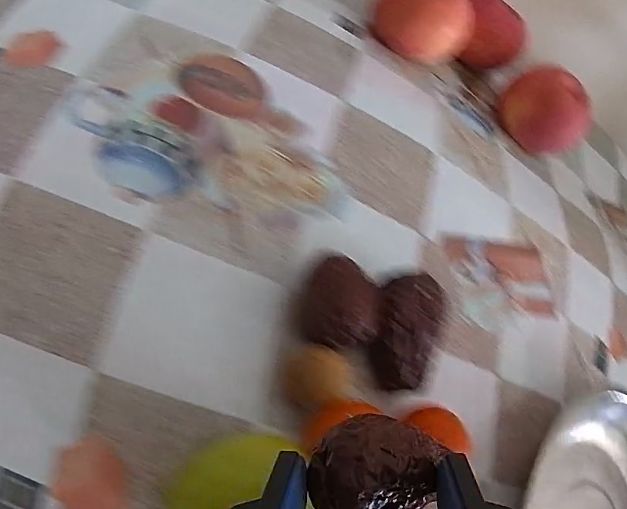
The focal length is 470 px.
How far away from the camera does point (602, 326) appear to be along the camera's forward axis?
31.0cm

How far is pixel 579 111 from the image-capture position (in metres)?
0.319

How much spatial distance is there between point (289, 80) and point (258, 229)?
97 millimetres

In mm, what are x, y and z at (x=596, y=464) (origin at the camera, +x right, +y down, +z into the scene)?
(194, 138, 256)

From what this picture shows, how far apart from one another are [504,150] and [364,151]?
5.57 inches

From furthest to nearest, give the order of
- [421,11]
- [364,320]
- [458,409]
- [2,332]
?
1. [421,11]
2. [458,409]
3. [364,320]
4. [2,332]

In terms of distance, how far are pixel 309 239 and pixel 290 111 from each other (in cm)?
7.5

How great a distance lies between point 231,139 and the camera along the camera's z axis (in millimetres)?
222

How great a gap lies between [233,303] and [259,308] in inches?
0.44

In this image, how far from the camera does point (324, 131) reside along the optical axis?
0.819ft

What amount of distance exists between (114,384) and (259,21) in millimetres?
222

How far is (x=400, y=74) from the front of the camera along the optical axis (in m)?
0.307

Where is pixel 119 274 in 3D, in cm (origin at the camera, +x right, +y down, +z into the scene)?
(-7.6, 0.5, 17.3)

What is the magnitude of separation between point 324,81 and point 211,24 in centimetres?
7.5

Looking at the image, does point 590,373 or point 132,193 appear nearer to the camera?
point 132,193

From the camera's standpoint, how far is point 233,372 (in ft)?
0.582

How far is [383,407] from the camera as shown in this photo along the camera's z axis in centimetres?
20.2

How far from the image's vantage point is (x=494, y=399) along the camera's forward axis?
9.26 inches

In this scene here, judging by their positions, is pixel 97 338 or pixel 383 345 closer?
pixel 97 338

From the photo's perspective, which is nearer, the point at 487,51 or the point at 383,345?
the point at 383,345

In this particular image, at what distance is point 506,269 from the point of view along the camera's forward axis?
10.86 inches

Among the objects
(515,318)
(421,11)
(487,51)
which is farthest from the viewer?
(487,51)

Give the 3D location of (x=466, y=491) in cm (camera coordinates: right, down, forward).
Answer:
(3.3, 5.1, 8.8)
